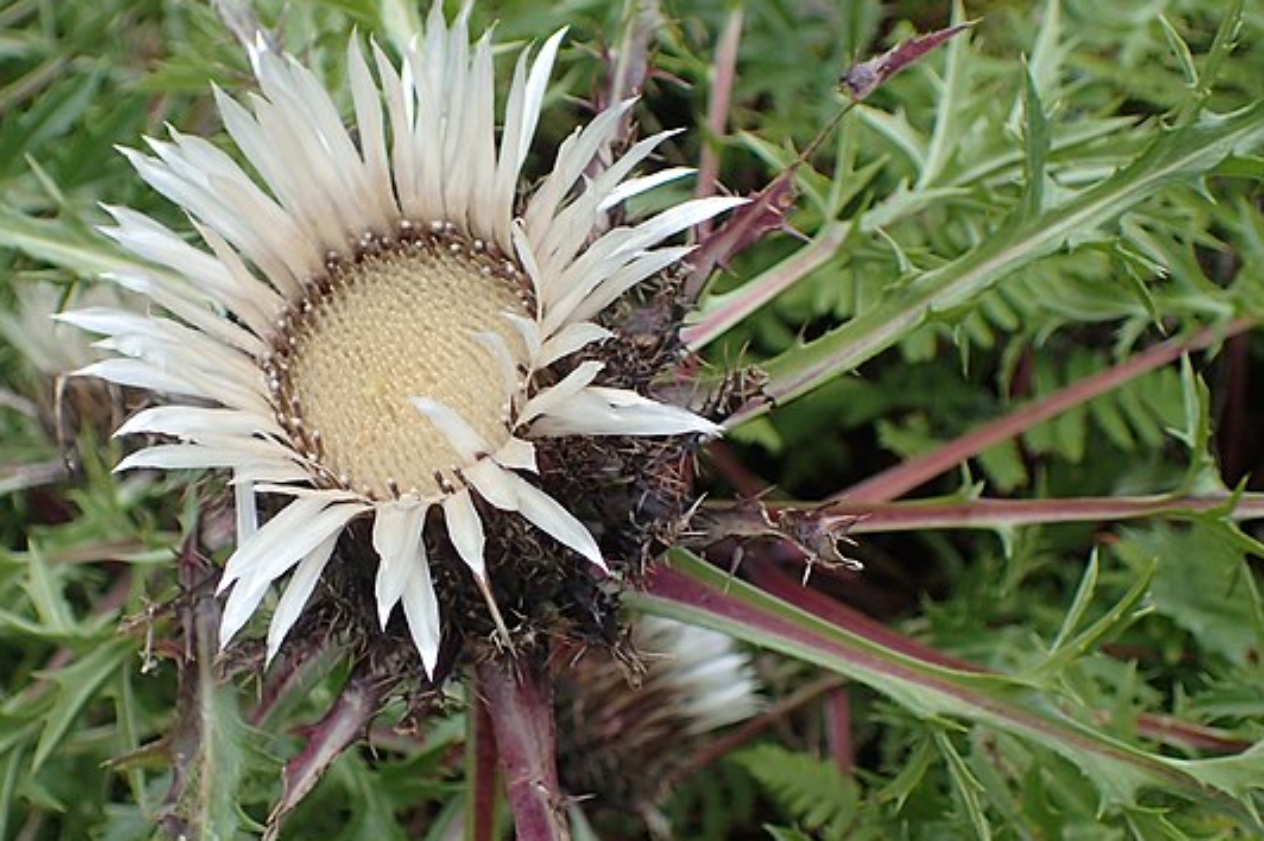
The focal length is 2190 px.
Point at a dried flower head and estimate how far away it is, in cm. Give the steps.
Position in the image: (409, 345)
Endpoints: (257, 65), (576, 621)
Size in the image = sqrt((576 - 257)^2 + (621 - 65)^2) = 641 px
Real size ≈ 7.5 cm
Depth = focal length * real size / size in the image = 2190 * 7.5 / 641 = 25.6 cm
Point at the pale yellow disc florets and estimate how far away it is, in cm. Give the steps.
Position in the image: (397, 359)
Endpoints: (324, 473), (478, 243)
Size in the image = sqrt((478 - 324)^2 + (473 - 243)^2) = 277 px
Real size ≈ 3.3 cm
Depth = focal length * real size / size in the image = 2190 * 3.3 / 277 = 26.1 cm
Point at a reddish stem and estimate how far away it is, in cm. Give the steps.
Position in the image: (1032, 419)
Endpoints: (837, 500), (1250, 319)
Size in the image = sqrt((1250 - 837)^2 + (500 - 319)^2) = 451 px
Real size ≈ 6.7 cm
Depth = focal length * real size / size in the image = 2190 * 6.7 / 451 = 32.5 cm
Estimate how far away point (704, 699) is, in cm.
33.6
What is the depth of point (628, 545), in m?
0.25
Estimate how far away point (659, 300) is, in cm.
25.1
